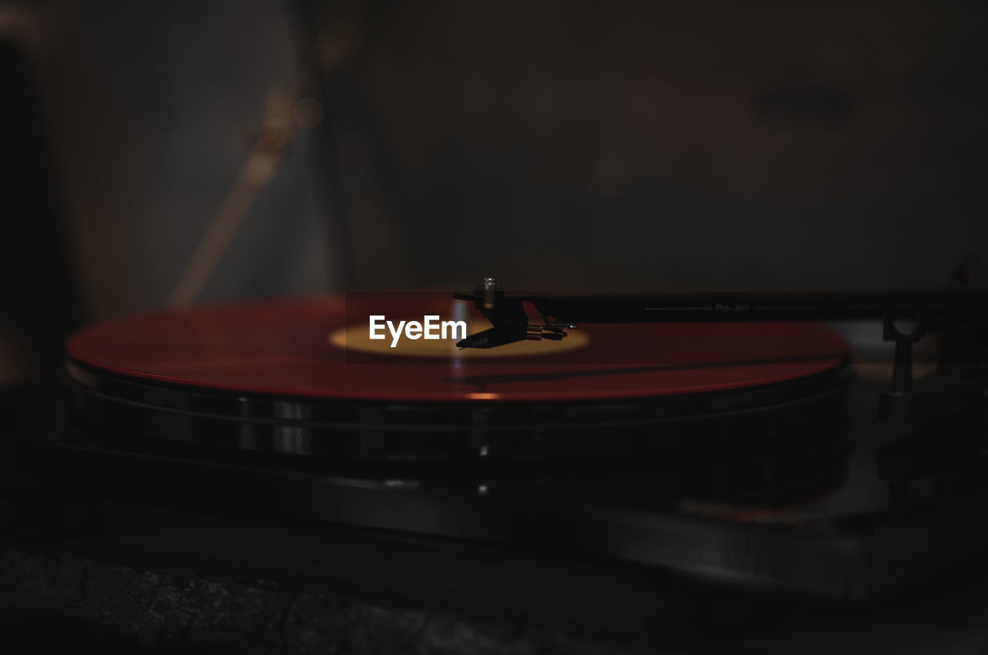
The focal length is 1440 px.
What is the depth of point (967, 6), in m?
0.727
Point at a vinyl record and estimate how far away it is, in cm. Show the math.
Pixel: (452, 389)
Edge pixels: (67, 372), (838, 395)
Apparent size = √((838 - 67)² + (395 - 372)²) = 771 px
True size ≈ 28.4 cm
Distance = focal length × true size / apparent size = 1440 × 28.4 / 771 = 53.0 cm
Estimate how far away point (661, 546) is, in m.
0.458
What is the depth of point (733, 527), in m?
0.452
